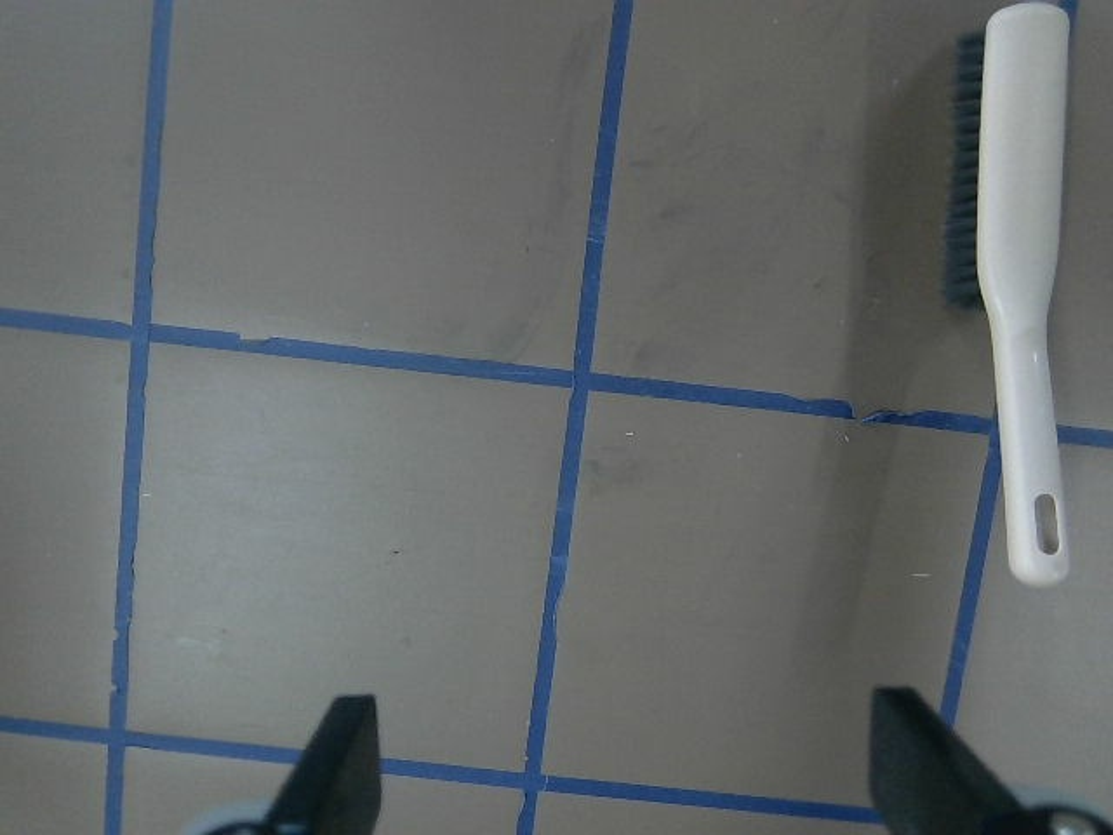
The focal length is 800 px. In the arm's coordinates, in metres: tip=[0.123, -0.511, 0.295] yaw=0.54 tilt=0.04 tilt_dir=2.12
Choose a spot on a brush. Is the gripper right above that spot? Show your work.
Brush: pixel (1011, 77)
Where the gripper would land: (583, 492)
Gap right in the picture ≈ 0.206 m
Gap up in the picture ≈ 0.207 m
Picture right, in the arm's axes = (cos(yaw), sin(yaw)) = (cos(0.54), sin(0.54)) = (0.858, 0.514)
Picture up, in the arm's axes = (-sin(yaw), cos(yaw)) = (-0.514, 0.858)
Move = gap right × picture right + gap up × picture up = 0.206 × (0.858, 0.514) + 0.207 × (-0.514, 0.858) = (0.070, 0.283) m
Target = tip + move = (0.123, -0.511) + (0.070, 0.283) = (0.193, -0.228) m
Length of the move = √(0.070² + 0.283²) = 0.292 m
Lined up (within 0.02 m)? 0.292 ≥ 0.02, so no
